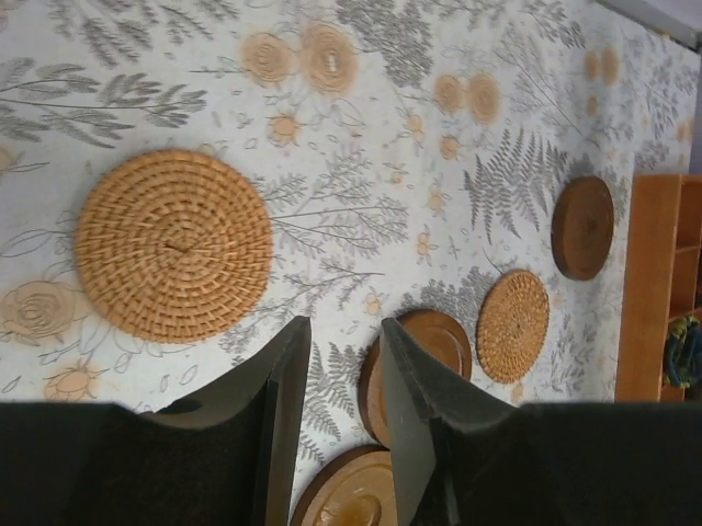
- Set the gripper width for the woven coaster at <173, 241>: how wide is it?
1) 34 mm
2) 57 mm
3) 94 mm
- 3
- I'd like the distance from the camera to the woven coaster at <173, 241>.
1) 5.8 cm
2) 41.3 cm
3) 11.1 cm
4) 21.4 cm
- 4
